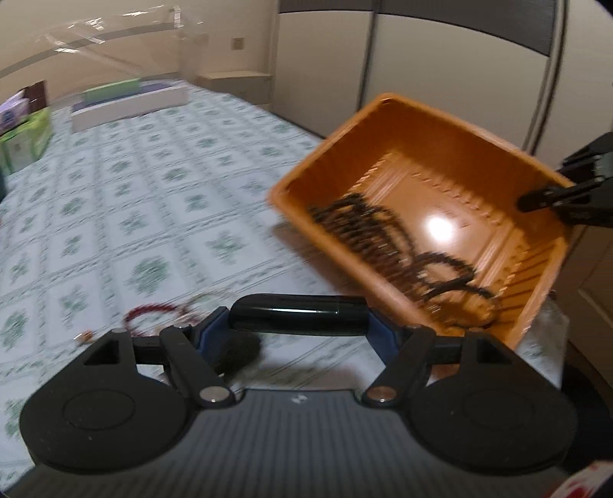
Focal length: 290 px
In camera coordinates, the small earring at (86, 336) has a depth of 18.3 centimeters.
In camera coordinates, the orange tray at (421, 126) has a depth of 30.2 centimeters.
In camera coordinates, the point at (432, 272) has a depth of 25.5 centimeters.
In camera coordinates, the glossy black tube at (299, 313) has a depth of 13.8 centimeters.
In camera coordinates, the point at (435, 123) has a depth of 28.2 centimeters.
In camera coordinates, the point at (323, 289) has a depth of 25.5 centimeters.
